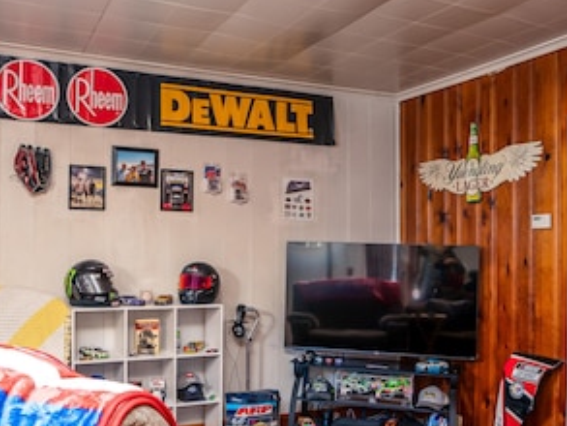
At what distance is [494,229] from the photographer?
13.7ft

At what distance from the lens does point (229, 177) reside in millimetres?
4483

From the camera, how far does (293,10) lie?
3.39 m

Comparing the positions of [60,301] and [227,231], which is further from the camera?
[227,231]

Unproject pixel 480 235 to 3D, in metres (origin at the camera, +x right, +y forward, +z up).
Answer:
(1.35, 4.28, -0.16)

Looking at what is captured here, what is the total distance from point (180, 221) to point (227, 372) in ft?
3.71

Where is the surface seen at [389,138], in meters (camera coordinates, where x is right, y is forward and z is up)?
(0.85, 5.08, 0.58)

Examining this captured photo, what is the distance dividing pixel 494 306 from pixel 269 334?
1.59m

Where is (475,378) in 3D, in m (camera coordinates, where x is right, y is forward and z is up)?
(1.32, 4.25, -1.15)

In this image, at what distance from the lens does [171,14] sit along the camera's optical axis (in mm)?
3435

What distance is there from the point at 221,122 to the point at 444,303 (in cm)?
197

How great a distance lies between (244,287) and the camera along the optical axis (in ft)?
14.7

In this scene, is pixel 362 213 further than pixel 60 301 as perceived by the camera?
Yes

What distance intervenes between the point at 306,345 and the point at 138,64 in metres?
2.22

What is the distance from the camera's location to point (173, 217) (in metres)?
4.28

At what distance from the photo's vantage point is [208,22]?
140 inches

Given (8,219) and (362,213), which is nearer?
(8,219)

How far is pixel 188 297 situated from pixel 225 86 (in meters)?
1.53

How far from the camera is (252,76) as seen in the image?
4.59 meters

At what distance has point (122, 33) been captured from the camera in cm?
372

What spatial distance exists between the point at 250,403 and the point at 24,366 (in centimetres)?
308
